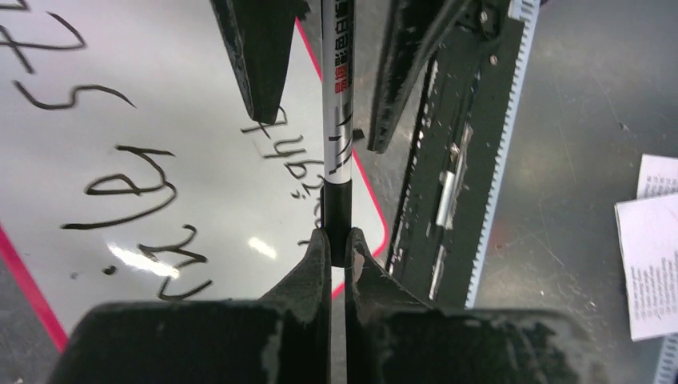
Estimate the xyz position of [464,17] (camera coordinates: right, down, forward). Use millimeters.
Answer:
(152, -223, 435)

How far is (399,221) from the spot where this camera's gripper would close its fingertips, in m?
0.298

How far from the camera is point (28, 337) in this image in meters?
0.364

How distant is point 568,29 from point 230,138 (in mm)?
477

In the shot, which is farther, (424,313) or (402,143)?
(402,143)

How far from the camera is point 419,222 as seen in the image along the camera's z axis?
44.4 cm

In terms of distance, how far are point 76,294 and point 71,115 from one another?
0.105 m

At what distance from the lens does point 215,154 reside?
0.880 feet

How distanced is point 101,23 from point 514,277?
519 mm

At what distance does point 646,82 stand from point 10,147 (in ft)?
2.313

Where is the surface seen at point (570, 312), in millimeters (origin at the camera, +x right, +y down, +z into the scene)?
(327, 172, 494)

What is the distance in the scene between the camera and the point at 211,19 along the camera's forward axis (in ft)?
0.958

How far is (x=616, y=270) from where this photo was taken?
50.5 centimetres

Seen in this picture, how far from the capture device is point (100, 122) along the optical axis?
0.215 metres

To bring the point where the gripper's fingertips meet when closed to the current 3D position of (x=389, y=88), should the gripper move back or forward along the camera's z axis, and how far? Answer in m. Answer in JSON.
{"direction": "back", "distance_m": 0.062}

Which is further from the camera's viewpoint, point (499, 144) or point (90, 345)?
point (499, 144)

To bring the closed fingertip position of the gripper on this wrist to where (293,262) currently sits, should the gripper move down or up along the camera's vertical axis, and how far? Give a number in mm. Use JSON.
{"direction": "down", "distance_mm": 42}

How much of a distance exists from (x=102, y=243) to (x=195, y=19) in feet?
0.624

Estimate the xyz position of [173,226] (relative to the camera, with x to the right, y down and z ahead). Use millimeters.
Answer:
(-116, 22, 233)

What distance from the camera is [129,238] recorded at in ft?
0.696

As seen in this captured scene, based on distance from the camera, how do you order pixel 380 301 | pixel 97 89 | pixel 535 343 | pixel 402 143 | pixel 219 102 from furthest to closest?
1. pixel 402 143
2. pixel 219 102
3. pixel 97 89
4. pixel 380 301
5. pixel 535 343

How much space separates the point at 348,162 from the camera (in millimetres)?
123

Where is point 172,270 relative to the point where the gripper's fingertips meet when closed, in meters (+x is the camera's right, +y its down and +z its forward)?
(-0.111, 0.032, 0.077)

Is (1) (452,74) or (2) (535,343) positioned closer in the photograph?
(2) (535,343)

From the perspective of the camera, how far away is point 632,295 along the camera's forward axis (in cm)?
51.0

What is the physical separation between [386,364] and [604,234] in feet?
1.970

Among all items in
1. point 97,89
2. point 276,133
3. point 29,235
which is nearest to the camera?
point 29,235
